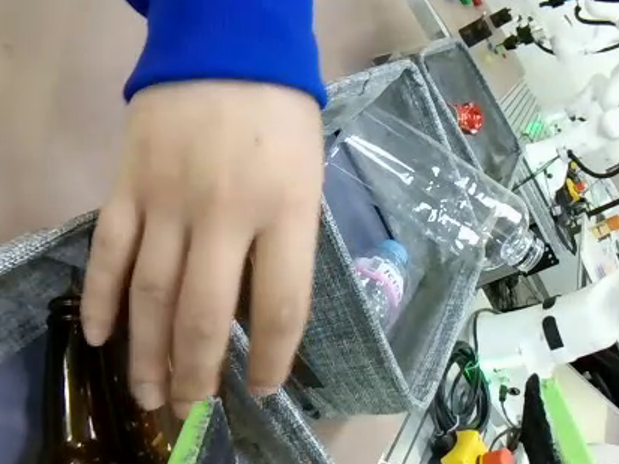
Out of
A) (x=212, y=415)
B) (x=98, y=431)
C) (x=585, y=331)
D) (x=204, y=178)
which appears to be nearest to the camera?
(x=212, y=415)

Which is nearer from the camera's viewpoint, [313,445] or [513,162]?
[313,445]

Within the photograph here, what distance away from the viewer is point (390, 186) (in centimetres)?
51.1

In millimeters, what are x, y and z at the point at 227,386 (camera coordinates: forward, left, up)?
(291, 47, -85)

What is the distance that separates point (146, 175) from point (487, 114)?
0.784 meters

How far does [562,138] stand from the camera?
1.767 metres

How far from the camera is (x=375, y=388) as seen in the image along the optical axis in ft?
1.105

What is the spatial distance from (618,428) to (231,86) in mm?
1133

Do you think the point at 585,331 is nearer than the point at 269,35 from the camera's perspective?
No

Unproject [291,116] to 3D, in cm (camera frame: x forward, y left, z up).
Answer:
(19.8, 0.7, 4.3)

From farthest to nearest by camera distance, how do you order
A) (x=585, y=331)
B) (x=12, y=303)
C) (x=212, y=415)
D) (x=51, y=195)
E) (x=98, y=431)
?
(x=585, y=331)
(x=51, y=195)
(x=12, y=303)
(x=98, y=431)
(x=212, y=415)

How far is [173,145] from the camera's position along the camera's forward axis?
0.187m

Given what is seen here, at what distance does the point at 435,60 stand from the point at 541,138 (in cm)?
125.2

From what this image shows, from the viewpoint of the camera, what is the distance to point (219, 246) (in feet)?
0.617

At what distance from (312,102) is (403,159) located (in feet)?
1.020

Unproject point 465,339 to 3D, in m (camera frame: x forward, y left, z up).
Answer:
(0.911, -0.272, -0.187)

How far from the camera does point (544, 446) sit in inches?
4.37

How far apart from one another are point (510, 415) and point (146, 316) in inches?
33.46

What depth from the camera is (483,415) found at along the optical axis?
0.817 metres

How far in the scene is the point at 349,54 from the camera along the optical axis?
2.207 ft

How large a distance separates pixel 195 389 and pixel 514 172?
0.678m

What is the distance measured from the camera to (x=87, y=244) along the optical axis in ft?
0.868
